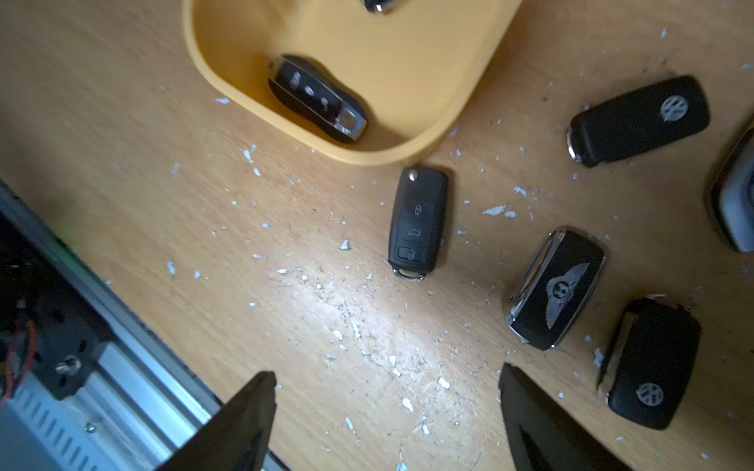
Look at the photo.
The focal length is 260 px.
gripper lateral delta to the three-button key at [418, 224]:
Right by 2.2 centimeters.
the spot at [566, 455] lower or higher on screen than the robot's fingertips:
Lower.
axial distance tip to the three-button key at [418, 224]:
9.2 centimeters.
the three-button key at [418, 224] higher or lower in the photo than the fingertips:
Higher.
